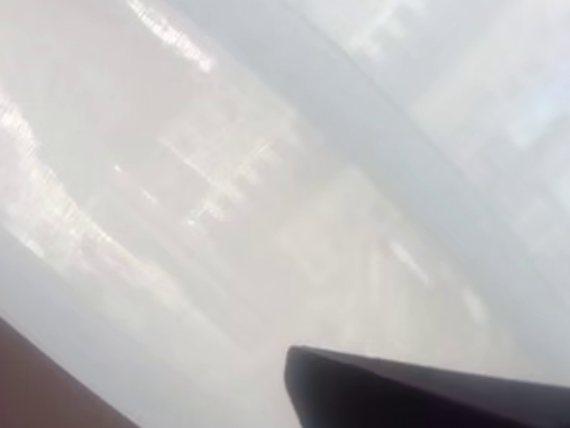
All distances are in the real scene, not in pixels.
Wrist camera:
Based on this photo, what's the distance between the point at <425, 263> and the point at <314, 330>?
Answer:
0.125m.
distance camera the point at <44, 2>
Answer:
0.416m.
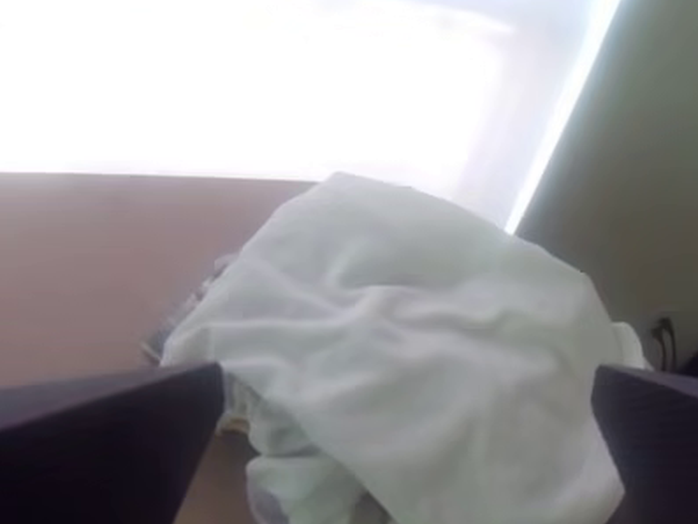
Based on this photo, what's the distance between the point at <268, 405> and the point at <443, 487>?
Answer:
0.099m.
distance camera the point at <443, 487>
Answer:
0.276m.
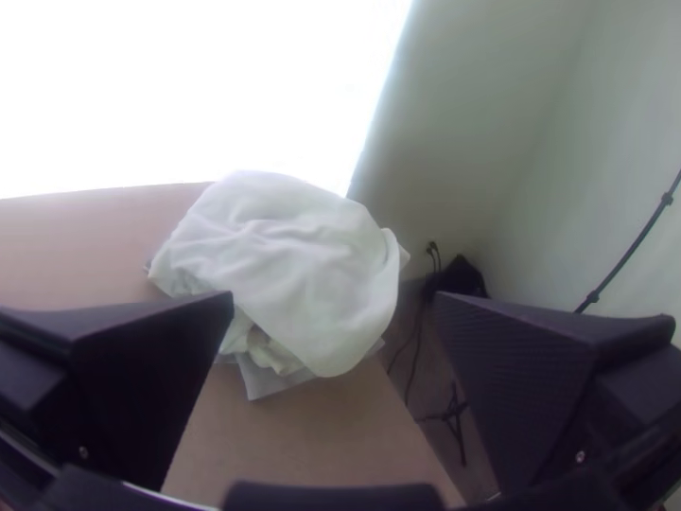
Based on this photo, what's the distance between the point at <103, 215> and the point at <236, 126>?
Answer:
0.415m.
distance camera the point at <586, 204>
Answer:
1.079m.
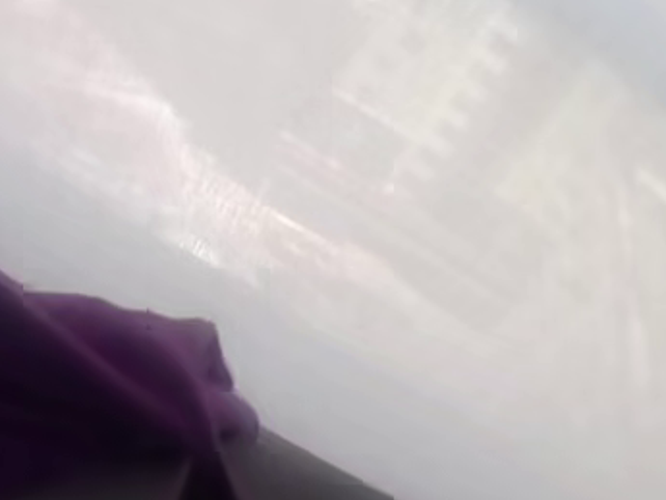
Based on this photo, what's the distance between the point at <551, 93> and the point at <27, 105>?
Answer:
0.381m.
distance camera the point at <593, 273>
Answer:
0.420m.
